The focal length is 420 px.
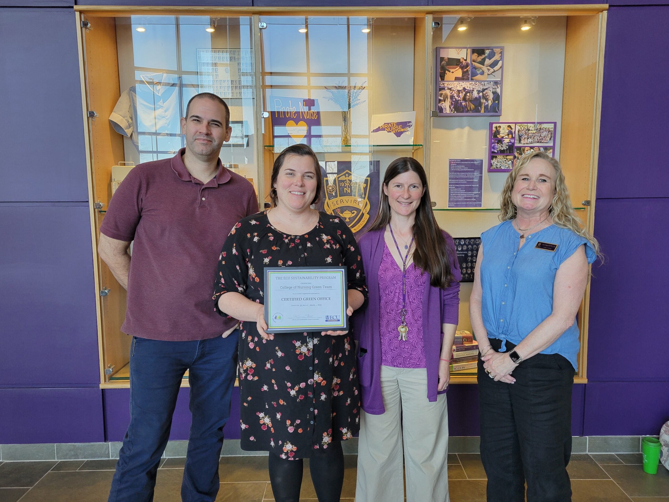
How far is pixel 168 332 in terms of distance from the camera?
193 cm

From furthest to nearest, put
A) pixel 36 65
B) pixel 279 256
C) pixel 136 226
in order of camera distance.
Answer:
1. pixel 36 65
2. pixel 136 226
3. pixel 279 256

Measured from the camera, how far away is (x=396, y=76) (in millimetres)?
2918

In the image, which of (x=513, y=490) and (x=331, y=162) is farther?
(x=331, y=162)

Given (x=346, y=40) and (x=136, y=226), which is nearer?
(x=136, y=226)

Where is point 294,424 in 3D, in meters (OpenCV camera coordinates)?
(-0.16, 0.68, 1.66)

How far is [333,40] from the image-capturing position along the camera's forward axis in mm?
2775

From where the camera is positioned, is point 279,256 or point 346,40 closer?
point 279,256

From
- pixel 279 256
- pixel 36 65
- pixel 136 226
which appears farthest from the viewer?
pixel 36 65

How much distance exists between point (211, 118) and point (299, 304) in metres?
1.02

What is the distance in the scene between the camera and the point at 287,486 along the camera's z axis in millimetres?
1770

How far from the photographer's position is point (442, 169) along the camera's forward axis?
2.99m

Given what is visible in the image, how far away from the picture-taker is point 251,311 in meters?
1.62

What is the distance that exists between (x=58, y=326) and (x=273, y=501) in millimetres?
1713

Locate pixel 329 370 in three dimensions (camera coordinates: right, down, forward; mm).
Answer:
(-21, 472, 1679)

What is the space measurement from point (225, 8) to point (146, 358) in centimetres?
199

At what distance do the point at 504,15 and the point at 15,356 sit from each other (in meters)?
3.70

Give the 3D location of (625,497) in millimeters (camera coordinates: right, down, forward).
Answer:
(1642, 1387, 2384)

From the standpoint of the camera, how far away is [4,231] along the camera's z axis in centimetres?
264

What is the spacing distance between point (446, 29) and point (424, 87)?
0.45 metres

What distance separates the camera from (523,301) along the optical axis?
1776 millimetres

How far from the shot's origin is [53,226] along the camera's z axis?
264cm

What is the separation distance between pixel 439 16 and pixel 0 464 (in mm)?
3951
